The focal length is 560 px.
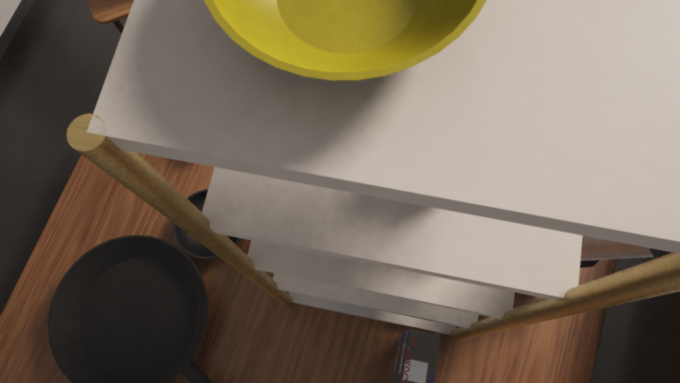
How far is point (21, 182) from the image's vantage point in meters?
0.988

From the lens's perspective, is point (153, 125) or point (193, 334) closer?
point (153, 125)

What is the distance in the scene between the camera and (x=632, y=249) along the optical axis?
19.76 inches

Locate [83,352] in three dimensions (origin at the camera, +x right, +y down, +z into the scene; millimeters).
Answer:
(-391, 244, 853)

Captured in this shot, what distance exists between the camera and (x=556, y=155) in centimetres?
21.9

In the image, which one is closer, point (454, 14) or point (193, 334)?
point (454, 14)

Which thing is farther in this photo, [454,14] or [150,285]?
[150,285]

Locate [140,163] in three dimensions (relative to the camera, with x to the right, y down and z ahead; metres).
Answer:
(-0.094, -0.013, 0.264)

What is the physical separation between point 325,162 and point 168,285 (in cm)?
72.9

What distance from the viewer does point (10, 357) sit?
86.2 cm

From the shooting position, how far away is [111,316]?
0.871 metres

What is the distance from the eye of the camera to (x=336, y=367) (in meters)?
0.841

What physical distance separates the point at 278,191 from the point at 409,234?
9.5 centimetres

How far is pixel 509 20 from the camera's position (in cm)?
23.7

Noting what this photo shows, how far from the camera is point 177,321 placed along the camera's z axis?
2.840ft

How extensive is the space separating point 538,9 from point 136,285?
795 millimetres

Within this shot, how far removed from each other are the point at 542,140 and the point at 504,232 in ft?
0.545
